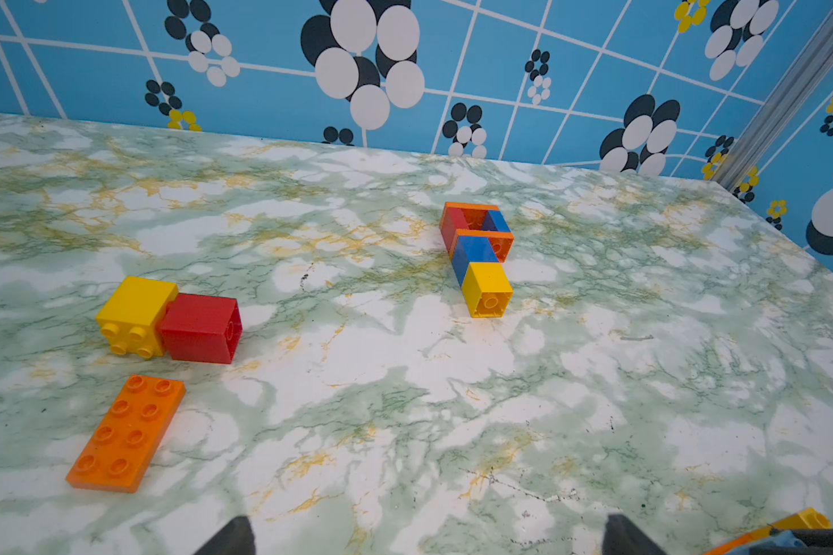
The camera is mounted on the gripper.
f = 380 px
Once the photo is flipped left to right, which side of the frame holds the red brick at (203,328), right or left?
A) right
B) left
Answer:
A
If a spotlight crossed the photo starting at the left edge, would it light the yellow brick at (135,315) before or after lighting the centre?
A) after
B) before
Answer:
B
